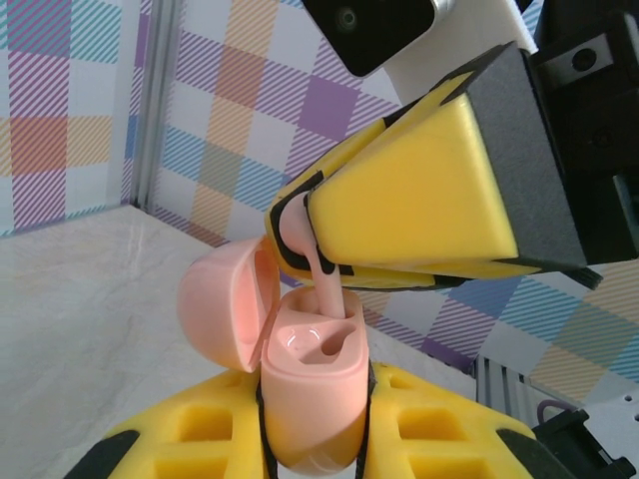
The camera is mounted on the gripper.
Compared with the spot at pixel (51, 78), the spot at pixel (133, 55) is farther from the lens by 11.5 centimeters.
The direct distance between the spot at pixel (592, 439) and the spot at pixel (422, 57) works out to 34.7 centimeters.
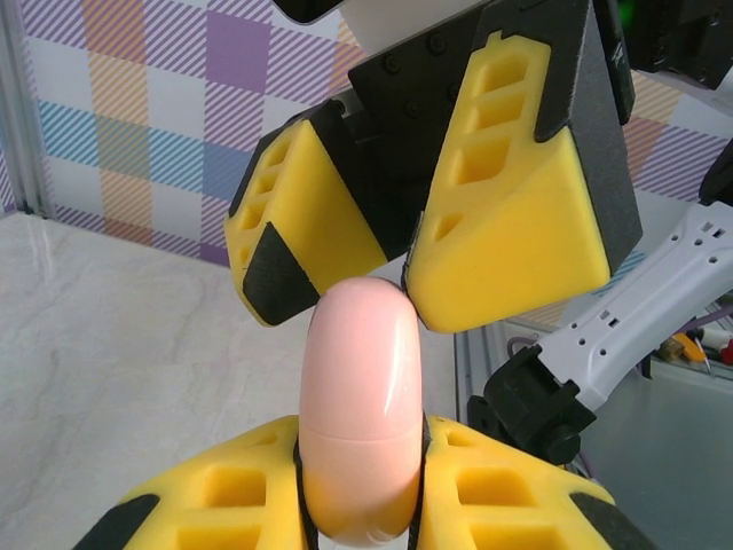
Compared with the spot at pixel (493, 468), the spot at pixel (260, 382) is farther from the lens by 44.9 centimeters.
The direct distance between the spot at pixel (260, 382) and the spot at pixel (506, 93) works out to 47.9 centimeters.
